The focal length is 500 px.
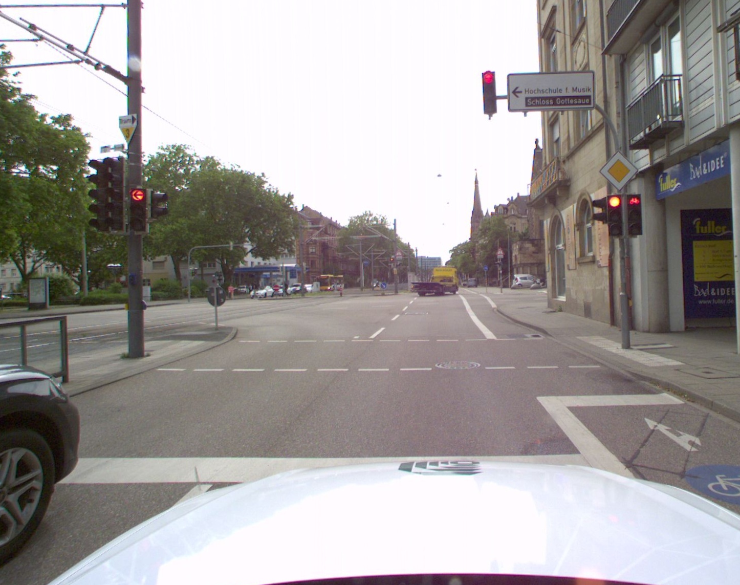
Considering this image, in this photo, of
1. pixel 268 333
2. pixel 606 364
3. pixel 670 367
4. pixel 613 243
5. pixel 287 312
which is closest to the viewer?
pixel 670 367

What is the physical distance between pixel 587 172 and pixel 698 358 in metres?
8.52

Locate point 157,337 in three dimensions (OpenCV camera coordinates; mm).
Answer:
(-5417, 1118, 13765)

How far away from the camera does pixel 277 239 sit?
253 feet

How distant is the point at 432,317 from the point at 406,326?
420cm

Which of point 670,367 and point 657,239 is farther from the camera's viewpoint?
point 657,239

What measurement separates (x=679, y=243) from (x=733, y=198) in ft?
12.3

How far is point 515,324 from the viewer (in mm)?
16020

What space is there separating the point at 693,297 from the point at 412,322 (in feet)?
30.0

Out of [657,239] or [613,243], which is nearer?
[657,239]

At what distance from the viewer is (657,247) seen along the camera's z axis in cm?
1119

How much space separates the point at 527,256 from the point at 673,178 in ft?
201

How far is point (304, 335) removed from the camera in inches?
548

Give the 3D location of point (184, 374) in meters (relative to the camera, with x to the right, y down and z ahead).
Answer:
(-2.83, 1.26, 8.24)

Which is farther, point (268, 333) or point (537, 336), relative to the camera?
point (268, 333)

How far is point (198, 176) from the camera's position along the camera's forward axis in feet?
236

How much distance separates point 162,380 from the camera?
7911 millimetres

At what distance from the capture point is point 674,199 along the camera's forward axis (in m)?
11.3

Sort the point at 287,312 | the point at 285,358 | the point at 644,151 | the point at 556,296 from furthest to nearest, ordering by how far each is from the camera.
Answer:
the point at 287,312 > the point at 556,296 > the point at 644,151 > the point at 285,358

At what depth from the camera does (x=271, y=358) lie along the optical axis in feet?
32.5

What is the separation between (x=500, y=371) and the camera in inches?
303

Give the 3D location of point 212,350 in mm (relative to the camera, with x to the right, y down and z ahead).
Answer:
(-3255, 1200, 11070)

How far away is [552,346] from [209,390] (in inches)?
266
